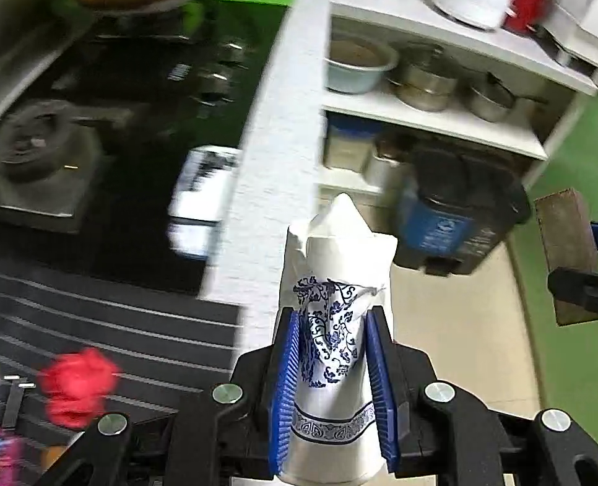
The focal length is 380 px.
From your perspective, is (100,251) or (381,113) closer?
(100,251)

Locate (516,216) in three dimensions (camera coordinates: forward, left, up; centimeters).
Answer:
(103.7, -67.0, 7.8)

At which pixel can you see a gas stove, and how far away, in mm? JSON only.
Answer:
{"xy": [38, 161], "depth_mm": 341}

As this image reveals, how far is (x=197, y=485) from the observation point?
52 millimetres

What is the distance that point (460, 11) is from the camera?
85.1cm

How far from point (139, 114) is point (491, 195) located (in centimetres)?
100.5

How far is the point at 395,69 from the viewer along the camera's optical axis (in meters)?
1.174

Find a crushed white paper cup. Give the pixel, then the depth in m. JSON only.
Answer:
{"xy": [335, 304], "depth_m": 0.111}

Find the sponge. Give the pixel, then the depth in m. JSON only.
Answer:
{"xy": [566, 254], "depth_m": 0.160}

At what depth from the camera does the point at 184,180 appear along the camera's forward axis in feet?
1.275

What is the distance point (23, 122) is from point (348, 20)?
1140mm

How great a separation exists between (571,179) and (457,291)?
57.9 centimetres

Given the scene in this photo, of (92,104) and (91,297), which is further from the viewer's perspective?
(92,104)

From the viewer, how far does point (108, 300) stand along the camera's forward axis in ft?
1.002

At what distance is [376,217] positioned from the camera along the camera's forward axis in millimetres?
1453

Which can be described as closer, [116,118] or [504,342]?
[116,118]

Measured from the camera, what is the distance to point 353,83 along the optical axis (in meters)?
1.115

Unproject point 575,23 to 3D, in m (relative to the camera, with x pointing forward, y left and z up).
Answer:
(0.729, -0.772, 0.621)

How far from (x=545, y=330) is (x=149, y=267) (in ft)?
4.251

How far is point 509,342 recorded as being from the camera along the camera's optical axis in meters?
1.183
